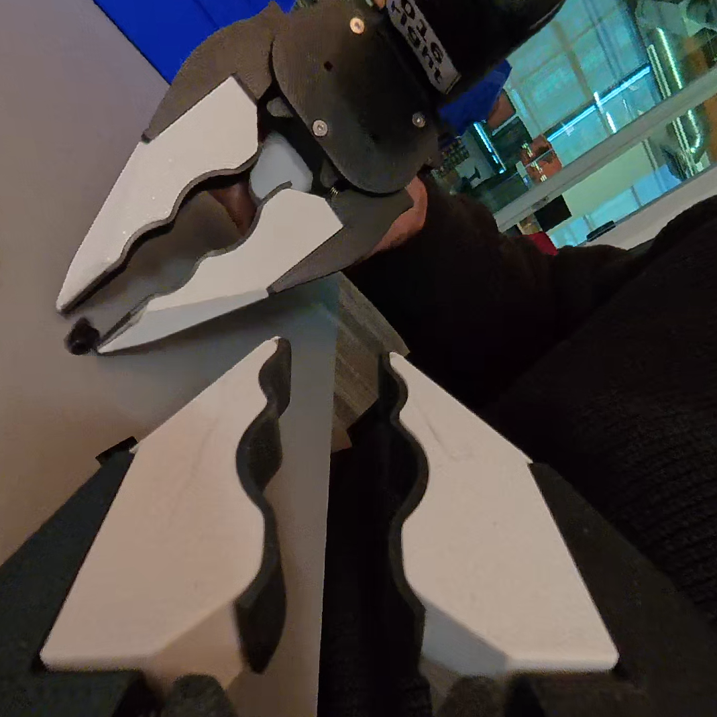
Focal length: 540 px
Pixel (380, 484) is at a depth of 28 cm.
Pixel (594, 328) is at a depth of 30 cm.
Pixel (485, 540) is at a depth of 8 cm.
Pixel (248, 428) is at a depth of 10 cm.
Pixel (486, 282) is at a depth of 37 cm.
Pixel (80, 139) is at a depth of 26 cm.
